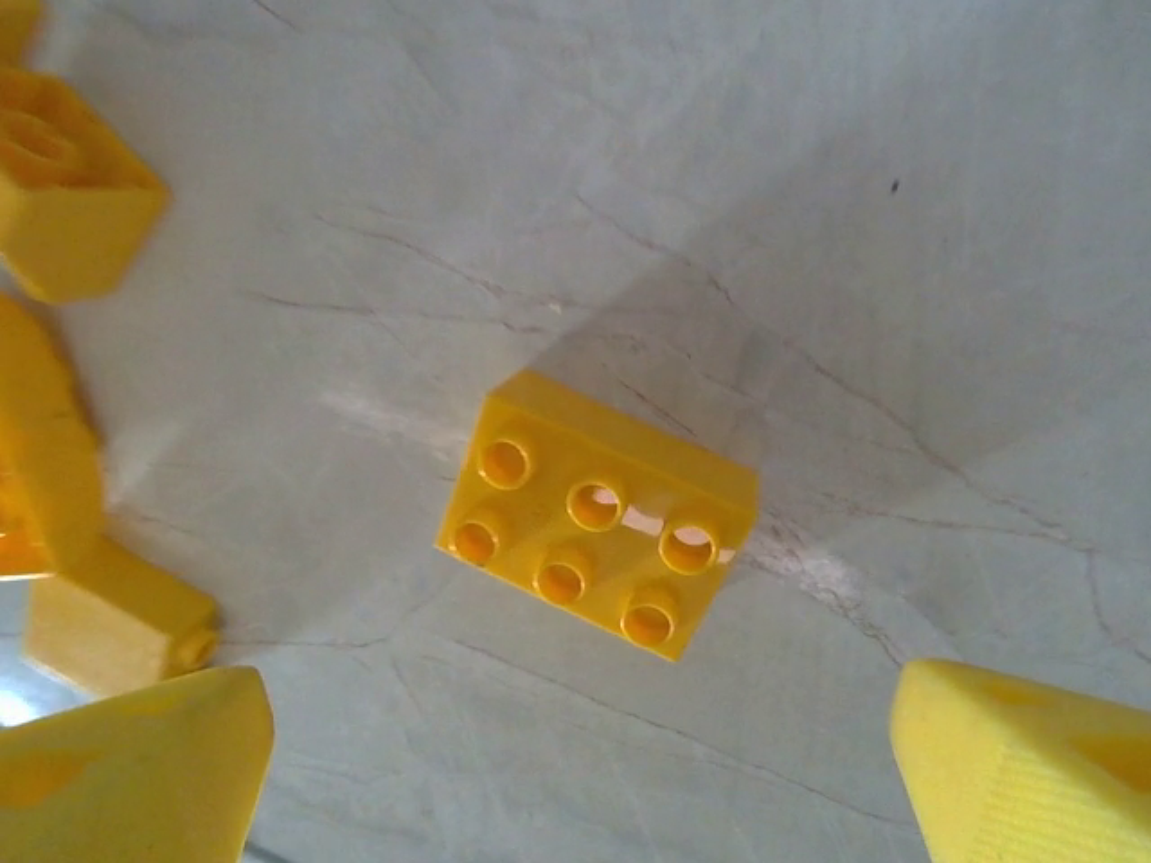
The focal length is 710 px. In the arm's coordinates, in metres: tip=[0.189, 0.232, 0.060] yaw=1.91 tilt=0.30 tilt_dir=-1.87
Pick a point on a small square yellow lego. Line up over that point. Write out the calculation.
Small square yellow lego: at (608, 516)
Where the gripper would land: (617, 596)
Error right in the picture ≈ -0.002 m
Error up in the picture ≈ 0.016 m
Picture right, in the arm's axes = (cos(yaw), sin(yaw)) = (cos(1.91), sin(1.91)) = (-0.333, 0.943)
Picture up, in the arm's axes = (-sin(yaw), cos(yaw)) = (-0.943, -0.333)
Move = error right × picture right + error up × picture up = -0.002 × (-0.333, 0.943) + 0.016 × (-0.943, -0.333) = (-0.014, -0.007) m
Goal = tip + move = (0.189, 0.232) + (-0.014, -0.007) = (0.175, 0.225) m
Length of the move = √((-0.014)² + (-0.007)²) = 0.016 m
Lined up before the move (within 0.02 m)? 0.016 < 0.02, so yes
